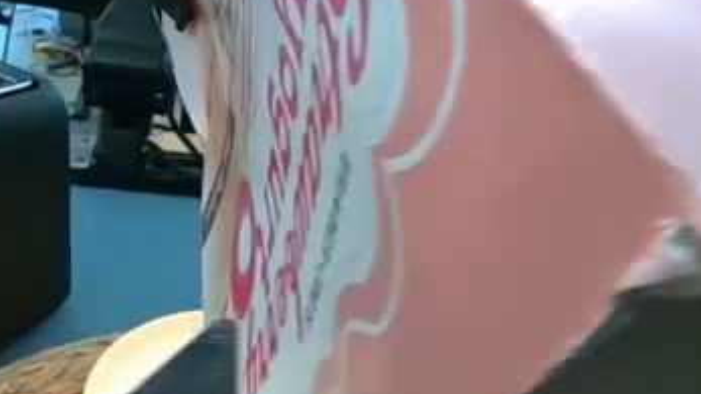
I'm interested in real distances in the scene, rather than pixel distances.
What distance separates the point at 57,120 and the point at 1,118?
43 mm

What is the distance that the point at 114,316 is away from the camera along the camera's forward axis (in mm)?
469

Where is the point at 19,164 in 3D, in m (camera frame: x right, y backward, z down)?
(-0.196, -0.364, -0.020)

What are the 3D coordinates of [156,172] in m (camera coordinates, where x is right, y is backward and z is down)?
(-0.204, -0.670, -0.026)

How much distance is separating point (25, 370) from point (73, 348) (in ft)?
0.122

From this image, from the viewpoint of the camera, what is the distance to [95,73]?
23.84 inches

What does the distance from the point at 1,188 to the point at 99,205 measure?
263 mm

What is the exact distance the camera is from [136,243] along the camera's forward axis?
0.570 metres

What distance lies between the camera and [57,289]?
1.422 feet

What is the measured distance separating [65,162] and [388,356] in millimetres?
366

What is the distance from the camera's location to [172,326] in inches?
17.05

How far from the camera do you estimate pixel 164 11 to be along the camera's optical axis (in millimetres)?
286

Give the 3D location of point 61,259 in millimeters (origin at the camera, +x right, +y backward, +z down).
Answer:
(-200, -428, 43)

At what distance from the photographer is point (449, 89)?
0.077 m

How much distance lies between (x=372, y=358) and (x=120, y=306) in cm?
43.1

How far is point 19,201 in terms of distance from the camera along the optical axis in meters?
0.373

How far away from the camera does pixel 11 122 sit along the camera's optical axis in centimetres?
35.2
